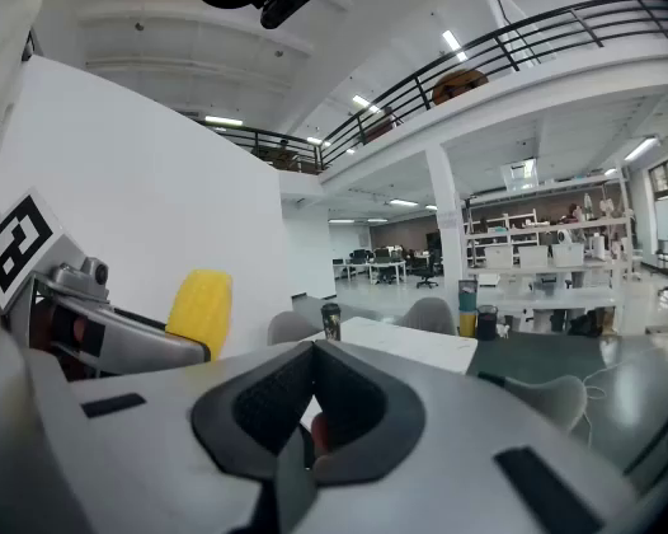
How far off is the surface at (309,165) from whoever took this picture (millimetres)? 4150
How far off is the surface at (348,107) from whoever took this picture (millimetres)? 4660
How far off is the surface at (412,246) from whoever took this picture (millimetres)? 6343
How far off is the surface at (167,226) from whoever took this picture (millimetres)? 911
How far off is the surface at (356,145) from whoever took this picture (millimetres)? 3371
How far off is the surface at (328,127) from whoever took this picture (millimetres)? 5481
